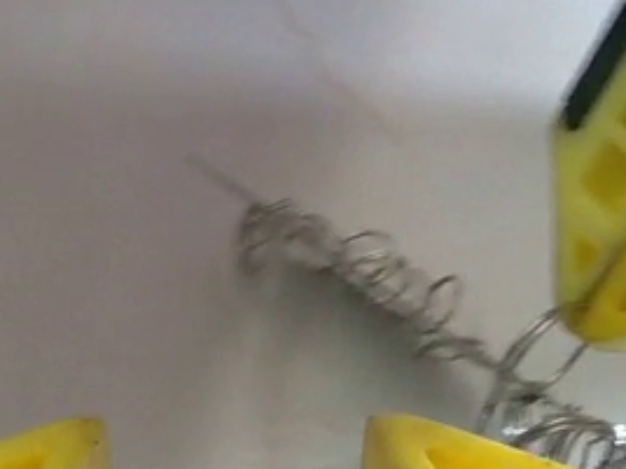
Does point [309, 442] sit beyond the 0.17 m mark from the camera? (Y/N) Y
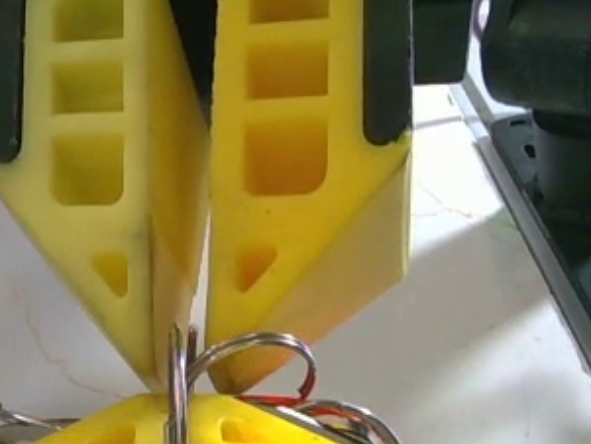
Does point [417, 230] sit beyond the 0.7 m mark from the camera? (Y/N) N
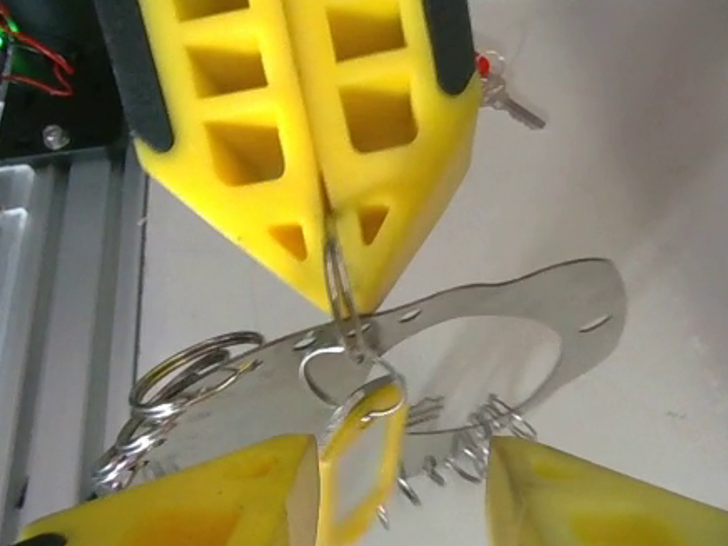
Does point [470, 348] sit beyond the 0.49 m mark from the camera? (Y/N) N
